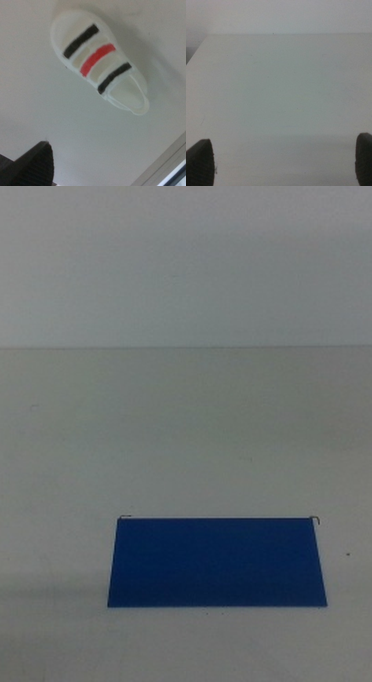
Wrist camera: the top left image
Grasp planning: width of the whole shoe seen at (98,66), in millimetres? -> My estimate is 47 mm.
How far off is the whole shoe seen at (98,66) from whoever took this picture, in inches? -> About 8.7 in.
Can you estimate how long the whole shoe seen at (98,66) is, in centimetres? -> It's 13.3 cm long.
